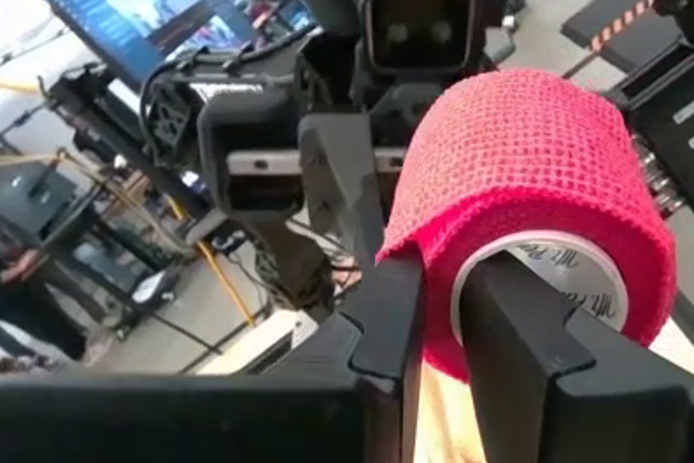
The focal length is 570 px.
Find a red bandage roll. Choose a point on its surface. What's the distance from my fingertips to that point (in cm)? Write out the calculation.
Where the fingertips would meet: pixel (446, 264), depth ≈ 11.0 cm
Red bandage roll: pixel (531, 223), depth ≈ 9.3 cm
Forward = object depth − fingertip depth = 9.3 − 11.0 = -1.7 cm
Right of the fingertips ≈ 1.3 cm
Down from the fingertips ≈ -0.9 cm
Total distance = √(forward² + right² + down²) = √((-1.7)² + 1.3² + (-0.9)²) = 2.3 cm
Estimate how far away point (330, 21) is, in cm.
28.7
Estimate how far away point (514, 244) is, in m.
0.09
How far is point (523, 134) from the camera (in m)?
0.10
